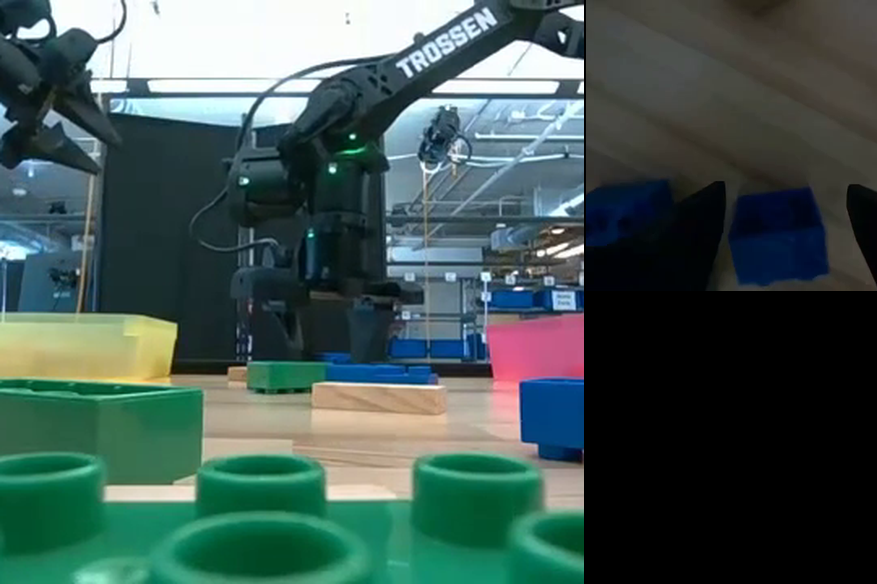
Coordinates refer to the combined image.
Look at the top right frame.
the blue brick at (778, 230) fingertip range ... 2.4 centimeters
